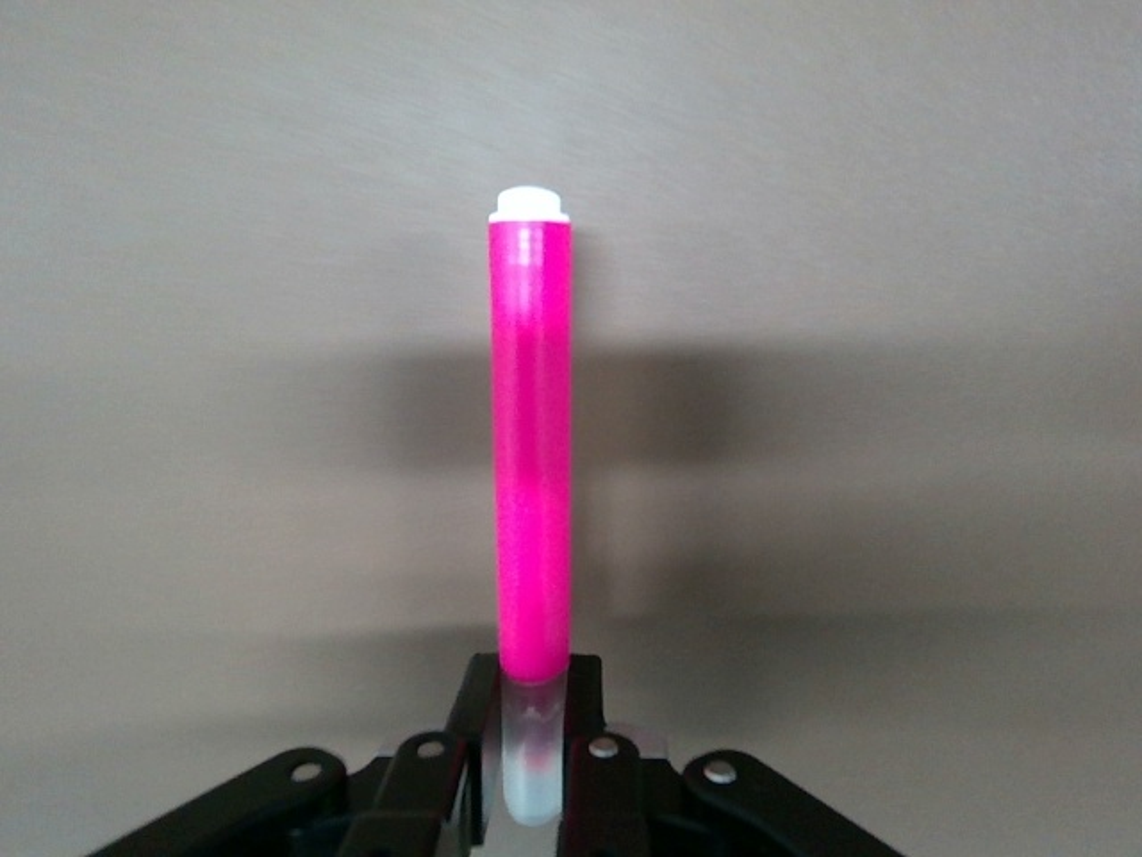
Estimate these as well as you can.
The width across the pink marker works out to 0.014 m.
The object referred to as the pink marker is roughly 0.094 m long.
